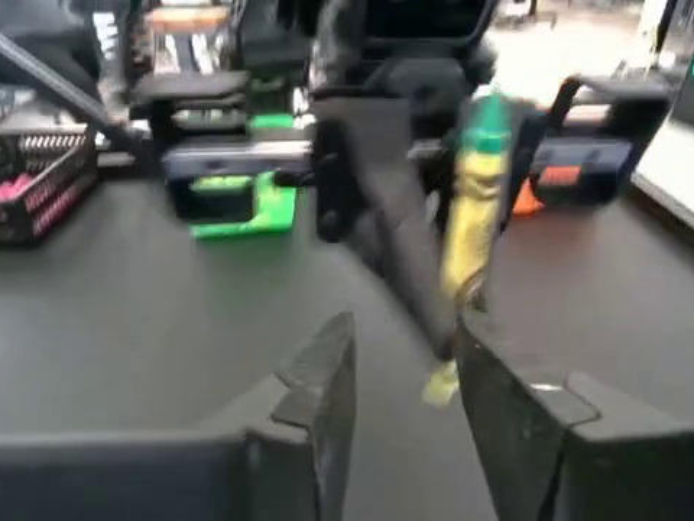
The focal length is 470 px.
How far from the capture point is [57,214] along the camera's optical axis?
0.444 m

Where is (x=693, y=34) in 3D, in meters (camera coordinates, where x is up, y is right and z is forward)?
(1.558, 2.386, 3.114)

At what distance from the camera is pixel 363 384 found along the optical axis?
28.5cm

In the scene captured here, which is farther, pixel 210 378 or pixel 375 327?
pixel 375 327

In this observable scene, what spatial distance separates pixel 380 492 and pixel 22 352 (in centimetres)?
25.5

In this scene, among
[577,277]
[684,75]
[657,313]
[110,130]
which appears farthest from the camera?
[684,75]

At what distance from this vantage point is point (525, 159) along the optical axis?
0.512ft

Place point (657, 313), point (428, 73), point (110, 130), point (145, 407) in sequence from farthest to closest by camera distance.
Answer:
1. point (110, 130)
2. point (657, 313)
3. point (145, 407)
4. point (428, 73)

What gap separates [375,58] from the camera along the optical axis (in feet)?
0.524

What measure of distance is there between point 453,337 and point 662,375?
0.799ft

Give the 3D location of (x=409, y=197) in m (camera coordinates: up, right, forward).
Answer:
(0.018, 0.018, 0.133)

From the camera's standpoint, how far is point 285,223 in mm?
427

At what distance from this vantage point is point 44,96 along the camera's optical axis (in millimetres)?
480

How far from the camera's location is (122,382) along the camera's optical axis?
29.2cm

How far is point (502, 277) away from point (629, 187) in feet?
0.672

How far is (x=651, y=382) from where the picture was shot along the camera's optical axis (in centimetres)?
27.6

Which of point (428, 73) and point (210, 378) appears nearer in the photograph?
point (428, 73)

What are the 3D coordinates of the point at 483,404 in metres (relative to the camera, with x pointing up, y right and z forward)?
(-0.027, 0.025, 0.086)

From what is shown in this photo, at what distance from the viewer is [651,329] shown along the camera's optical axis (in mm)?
312

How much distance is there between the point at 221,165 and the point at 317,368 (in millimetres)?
105

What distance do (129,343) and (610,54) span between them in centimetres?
421.1

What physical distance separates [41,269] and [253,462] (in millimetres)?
434

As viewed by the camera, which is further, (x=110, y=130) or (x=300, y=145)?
(x=110, y=130)
